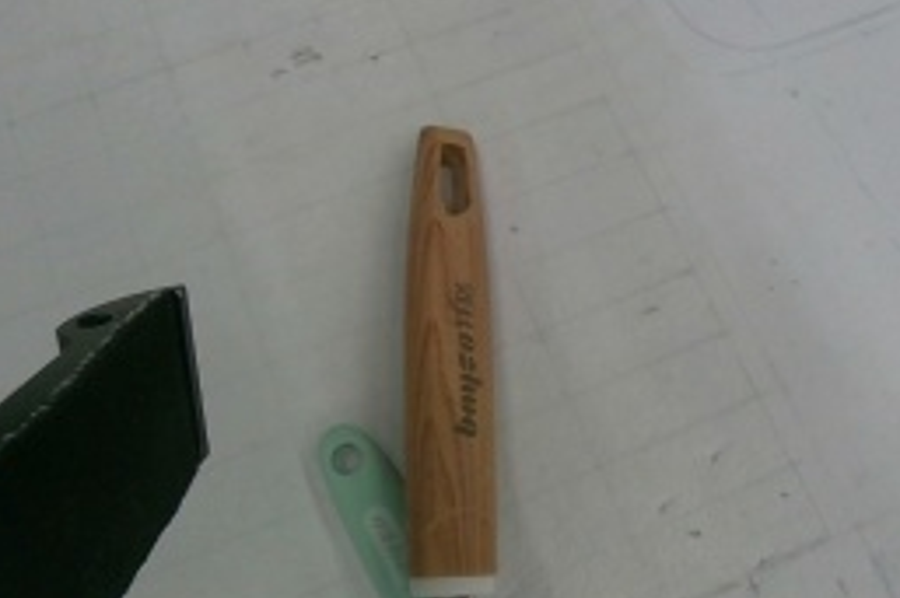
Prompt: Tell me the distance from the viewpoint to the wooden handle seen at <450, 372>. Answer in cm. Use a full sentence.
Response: Along the camera's viewing axis, the wooden handle seen at <450, 372> is 18.3 cm out.

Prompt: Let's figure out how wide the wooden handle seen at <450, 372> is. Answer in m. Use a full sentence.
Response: The wooden handle seen at <450, 372> measures 0.020 m across.

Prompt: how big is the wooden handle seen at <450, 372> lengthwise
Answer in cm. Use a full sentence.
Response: The actual length of the wooden handle seen at <450, 372> is close to 11.8 cm.

